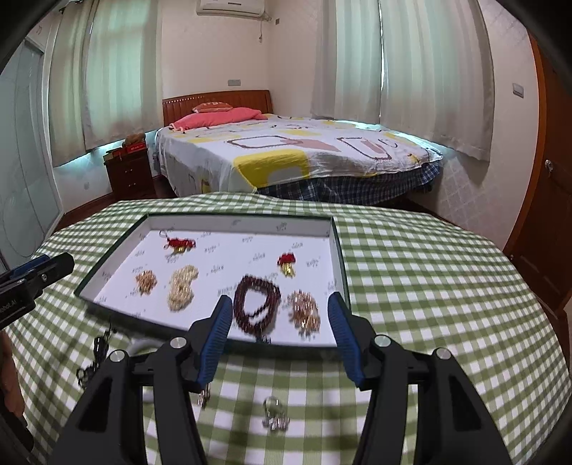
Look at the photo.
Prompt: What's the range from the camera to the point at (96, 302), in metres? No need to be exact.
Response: Looks like 0.22 m.

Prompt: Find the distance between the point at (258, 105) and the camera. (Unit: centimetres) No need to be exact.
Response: Estimated at 236 cm.

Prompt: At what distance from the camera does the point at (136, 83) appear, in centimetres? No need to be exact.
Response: It's 140 cm away.

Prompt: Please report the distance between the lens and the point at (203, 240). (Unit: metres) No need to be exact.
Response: Somewhere near 0.33 m.

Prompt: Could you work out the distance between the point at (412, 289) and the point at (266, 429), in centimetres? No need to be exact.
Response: The distance is about 23 cm.

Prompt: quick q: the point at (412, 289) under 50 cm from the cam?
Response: yes

